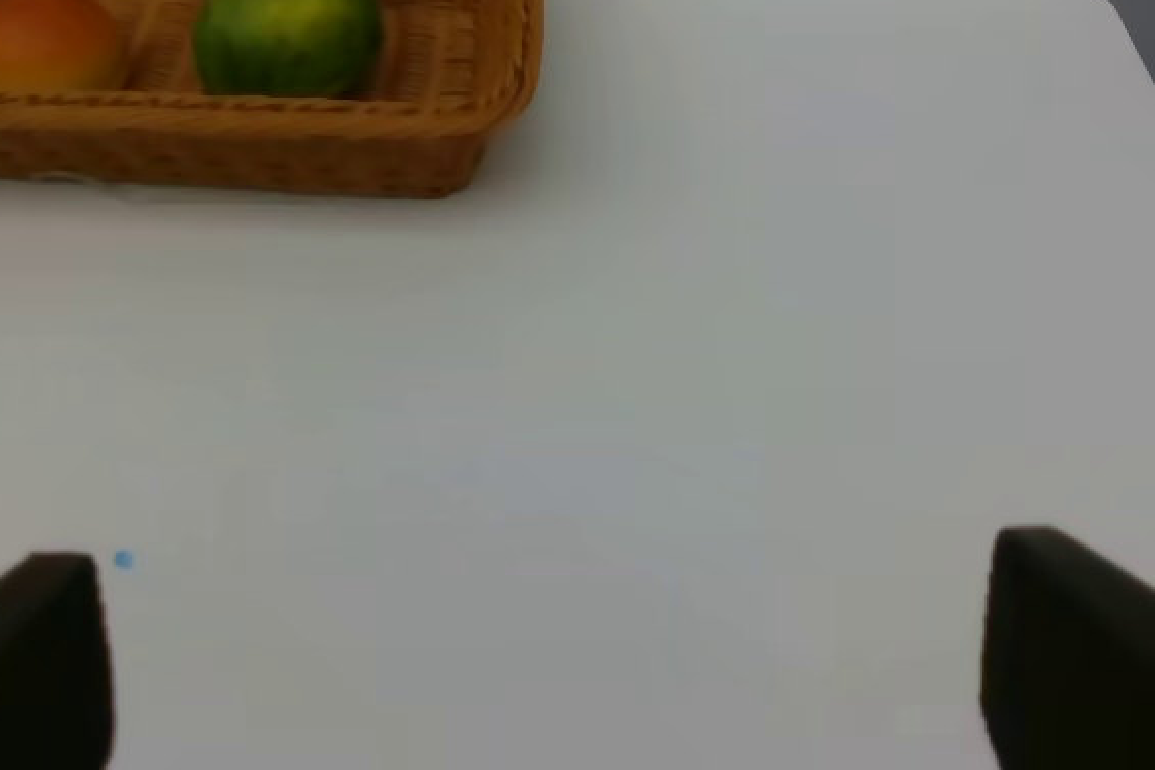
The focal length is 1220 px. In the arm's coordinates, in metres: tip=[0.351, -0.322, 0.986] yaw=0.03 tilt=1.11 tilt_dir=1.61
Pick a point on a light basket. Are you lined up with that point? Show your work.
Light basket: at (224, 143)
Going straight down, the gripper lands: below the picture
Offset right in the picture: about -0.124 m
Offset up in the picture: about 0.322 m
Picture right, in the arm's axes = (cos(yaw), sin(yaw)) = (cos(0.03), sin(0.03)) = (1.000, 0.030)
Picture up, in the arm's axes = (-sin(yaw), cos(yaw)) = (-0.030, 1.000)
Move = offset right * picture right + offset up * picture up = -0.124 * (1.000, 0.030) + 0.322 * (-0.030, 1.000) = (-0.134, 0.318) m
New position = tip + move = (0.351, -0.322) + (-0.134, 0.318) = (0.217, -0.004) m
Length of the move = sqrt((-0.134)^2 + 0.318^2) = 0.345 m
Lined up (within 0.02 m)? 0.345 >= 0.02, so no
